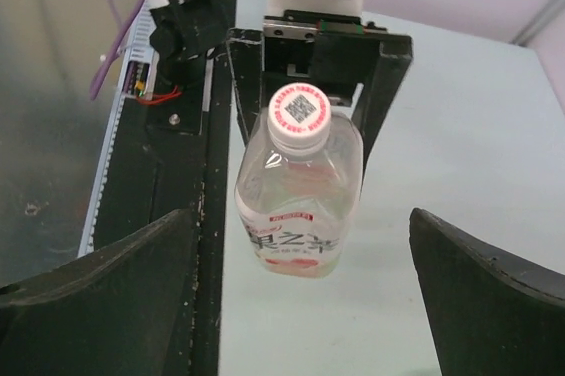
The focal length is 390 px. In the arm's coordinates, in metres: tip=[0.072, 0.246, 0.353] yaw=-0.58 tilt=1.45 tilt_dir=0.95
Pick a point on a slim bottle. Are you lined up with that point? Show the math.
Slim bottle: at (299, 181)
Going straight down, the gripper lands at: (214, 344)
Gap right in the picture ≈ 0.011 m
Gap up in the picture ≈ 0.038 m
Picture right, in the arm's axes = (cos(yaw), sin(yaw)) = (cos(-0.58), sin(-0.58)) = (0.836, -0.548)
Picture up, in the arm's axes = (-sin(yaw), cos(yaw)) = (0.548, 0.836)
Move = gap right × picture right + gap up × picture up = 0.011 × (0.836, -0.548) + 0.038 × (0.548, 0.836) = (0.030, 0.026) m
Goal = tip + move = (0.072, 0.246) + (0.030, 0.026) = (0.102, 0.272) m
Distance to move = √(0.030² + 0.026²) = 0.040 m
Lined up (within 0.02 m)? 0.040 ≥ 0.02, so no
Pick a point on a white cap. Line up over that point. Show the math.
White cap: at (299, 121)
Going straight down, the gripper lands at: (214, 344)
Gap right in the picture ≈ 0.000 m
Gap up in the picture ≈ 0.047 m
Picture right, in the arm's axes = (cos(yaw), sin(yaw)) = (cos(-0.58), sin(-0.58)) = (0.836, -0.548)
Picture up, in the arm's axes = (-sin(yaw), cos(yaw)) = (0.548, 0.836)
Move = gap right × picture right + gap up × picture up = 0.000 × (0.836, -0.548) + 0.047 × (0.548, 0.836) = (0.026, 0.039) m
Goal = tip + move = (0.072, 0.246) + (0.026, 0.039) = (0.098, 0.285) m
Distance to move = √(0.026² + 0.039²) = 0.047 m
Lined up before moving (within 0.02 m)? 0.047 ≥ 0.02, so no
